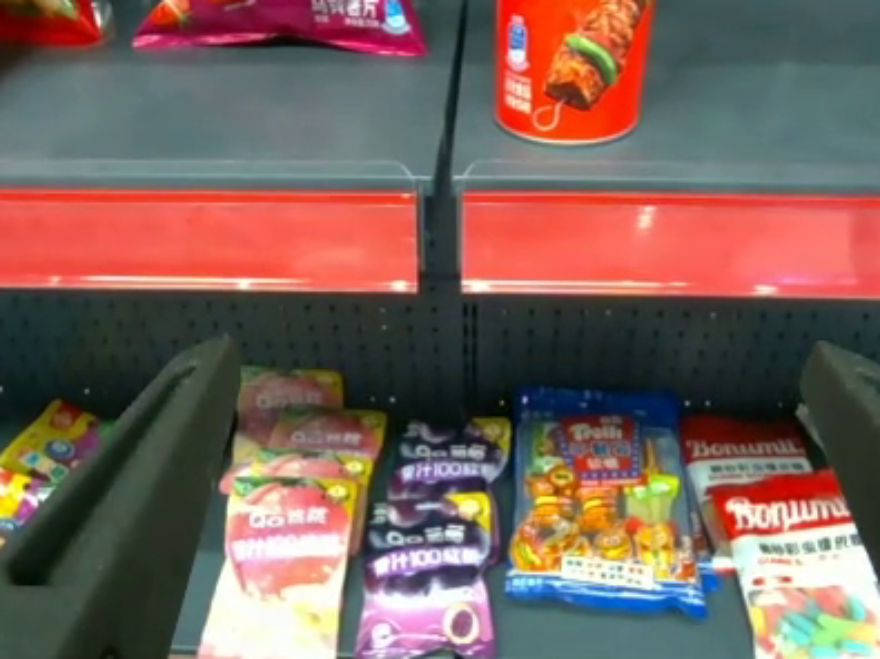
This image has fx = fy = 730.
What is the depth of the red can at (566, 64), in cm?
30.3
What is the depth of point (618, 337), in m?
0.700
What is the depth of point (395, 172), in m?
0.289
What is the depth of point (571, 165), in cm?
29.2
